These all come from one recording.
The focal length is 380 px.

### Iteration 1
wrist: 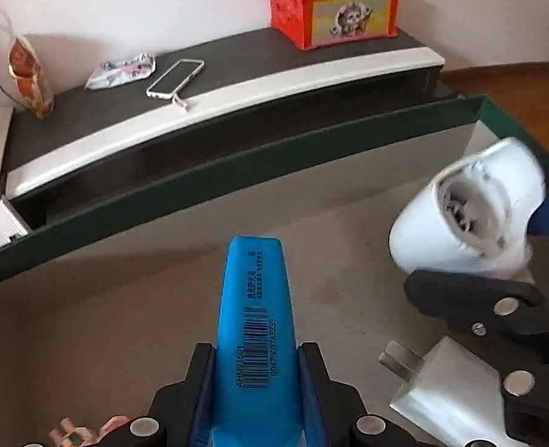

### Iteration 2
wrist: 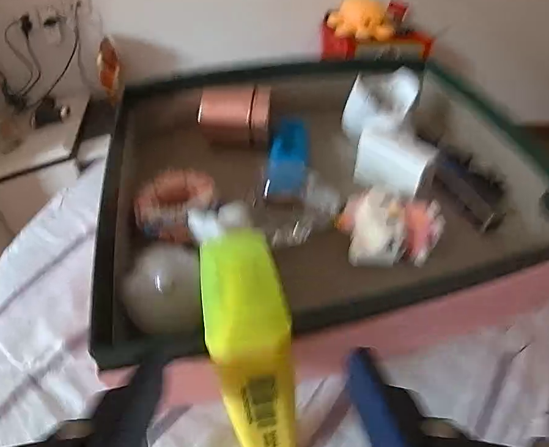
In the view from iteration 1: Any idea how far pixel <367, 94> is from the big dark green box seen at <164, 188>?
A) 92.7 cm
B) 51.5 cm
A)
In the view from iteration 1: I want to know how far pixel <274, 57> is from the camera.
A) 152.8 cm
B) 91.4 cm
B)
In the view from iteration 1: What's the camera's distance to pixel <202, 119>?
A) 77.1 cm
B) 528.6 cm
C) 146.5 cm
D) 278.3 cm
A)
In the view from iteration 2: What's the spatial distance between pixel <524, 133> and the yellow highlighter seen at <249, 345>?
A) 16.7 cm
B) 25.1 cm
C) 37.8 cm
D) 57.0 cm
B)
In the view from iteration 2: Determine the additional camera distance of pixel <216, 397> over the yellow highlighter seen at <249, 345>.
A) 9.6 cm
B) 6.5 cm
B)
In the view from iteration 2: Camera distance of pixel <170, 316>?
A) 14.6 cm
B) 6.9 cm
A)
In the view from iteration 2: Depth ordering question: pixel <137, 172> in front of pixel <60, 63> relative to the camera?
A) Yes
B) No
A)
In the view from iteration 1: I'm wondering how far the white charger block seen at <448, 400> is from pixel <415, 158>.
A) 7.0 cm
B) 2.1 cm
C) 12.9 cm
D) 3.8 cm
C)
